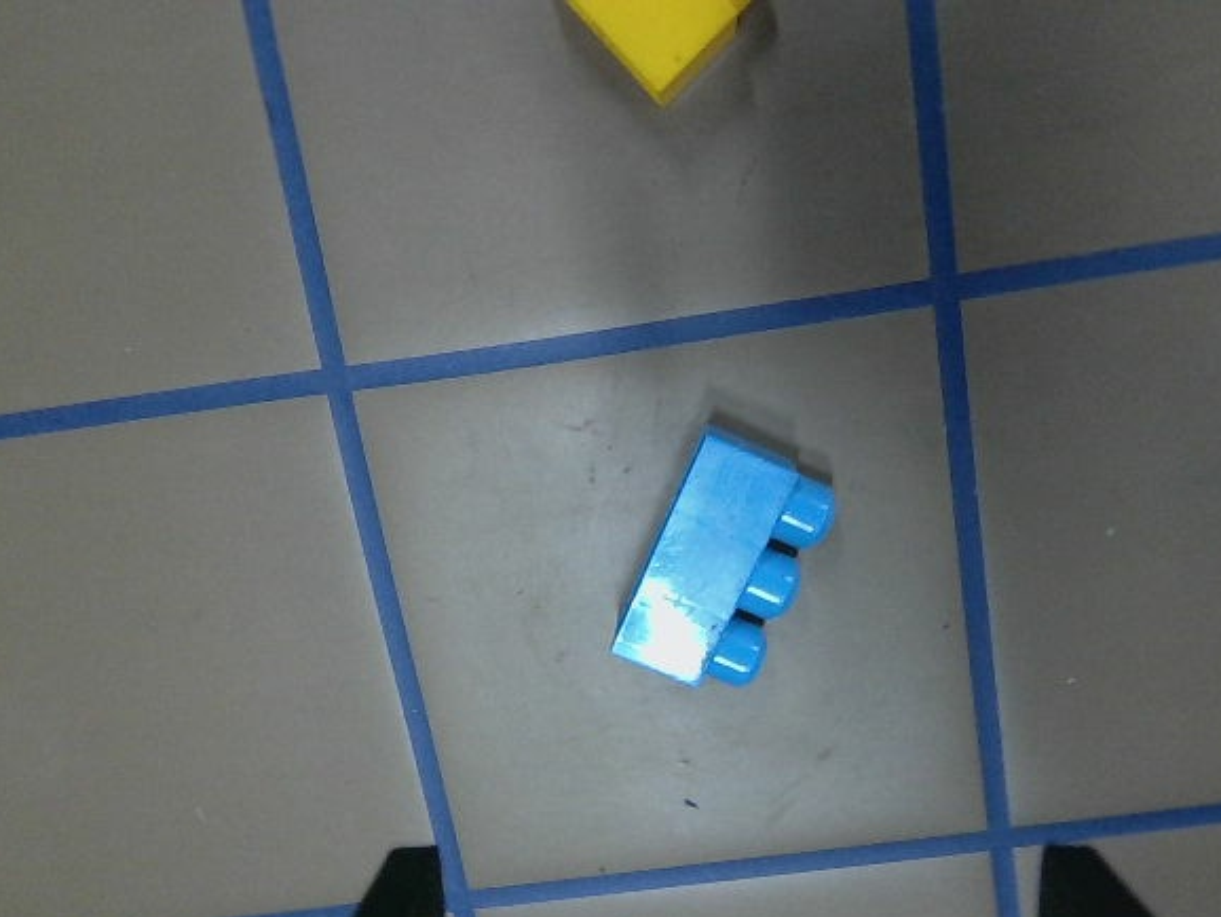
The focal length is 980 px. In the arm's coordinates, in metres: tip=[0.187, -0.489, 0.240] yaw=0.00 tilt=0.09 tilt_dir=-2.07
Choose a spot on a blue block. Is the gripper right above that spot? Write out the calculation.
Blue block: pixel (742, 497)
Going straight down, the gripper lands at: (731, 557)
Offset right in the image ≈ 0.005 m
Offset up in the image ≈ 0.023 m
Image right, in the arm's axes = (cos(yaw), sin(yaw)) = (cos(0.00), sin(0.00)) = (1.000, 0.000)
Image up, in the arm's axes = (-sin(yaw), cos(yaw)) = (0.000, 1.000)
Move = offset right × image right + offset up × image up = 0.005 × (1.000, 0.000) + 0.023 × (0.000, 1.000) = (0.005, 0.023) m
Goal = tip + move = (0.187, -0.489) + (0.005, 0.023) = (0.192, -0.466) m
Length of the move = √(0.005² + 0.023²) = 0.024 m
Lined up (within 0.02 m)? 0.024 ≥ 0.02, so no
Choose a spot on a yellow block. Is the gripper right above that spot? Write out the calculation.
Yellow block: pixel (662, 41)
Going straight down, the gripper lands at: (731, 557)
Offset right in the image ≈ -0.021 m
Offset up in the image ≈ 0.179 m
Image right, in the arm's axes = (cos(yaw), sin(yaw)) = (cos(0.00), sin(0.00)) = (1.000, 0.000)
Image up, in the arm's axes = (-sin(yaw), cos(yaw)) = (0.000, 1.000)
Move = offset right × image right + offset up × image up = -0.021 × (1.000, 0.000) + 0.179 × (0.000, 1.000) = (-0.021, 0.179) m
Goal = tip + move = (0.187, -0.489) + (-0.021, 0.179) = (0.166, -0.310) m
Length of the move = √((-0.021)² + 0.179²) = 0.180 m
Lined up (within 0.02 m)? 0.180 ≥ 0.02, so no
